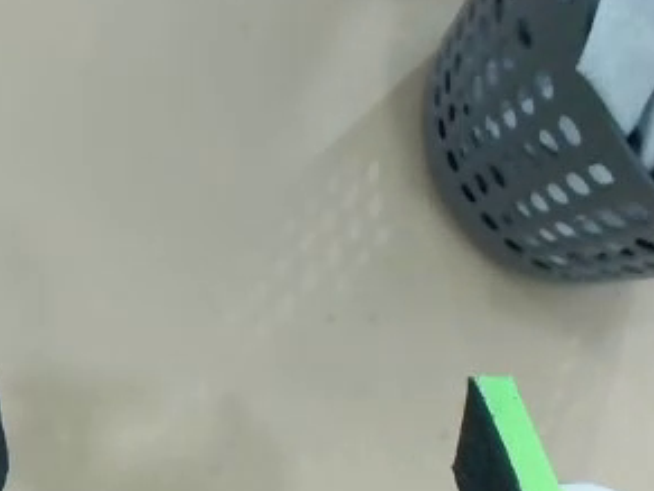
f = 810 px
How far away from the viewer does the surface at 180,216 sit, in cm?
44.8

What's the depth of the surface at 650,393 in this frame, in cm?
51.8

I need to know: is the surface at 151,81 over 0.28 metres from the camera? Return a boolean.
true

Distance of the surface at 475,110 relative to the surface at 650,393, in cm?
25.1

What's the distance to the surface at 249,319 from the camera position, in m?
0.449

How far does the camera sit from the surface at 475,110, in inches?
15.8

